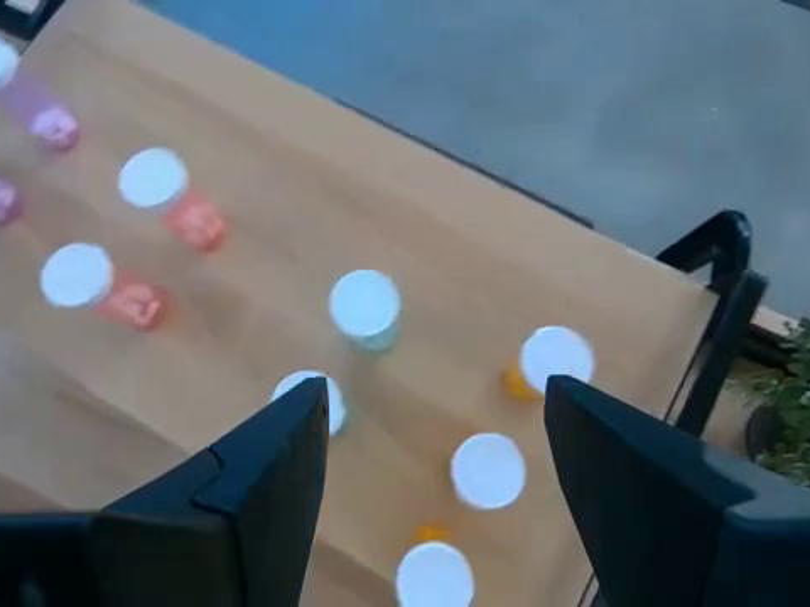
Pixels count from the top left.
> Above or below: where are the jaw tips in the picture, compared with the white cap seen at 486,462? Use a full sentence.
The jaw tips appear above the white cap seen at 486,462 in the picture.
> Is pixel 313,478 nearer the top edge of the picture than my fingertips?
No.
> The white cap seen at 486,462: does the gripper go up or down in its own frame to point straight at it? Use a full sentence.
In the tool frame, the vertical direction toward the white cap seen at 486,462 is down.
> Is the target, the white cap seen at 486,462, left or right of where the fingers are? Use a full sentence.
Relative to my fingers, the white cap seen at 486,462 is on my right.
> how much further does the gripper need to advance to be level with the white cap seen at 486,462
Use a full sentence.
Along where the gripper points, the separation between its tips and the white cap seen at 486,462 is 0.069 m.
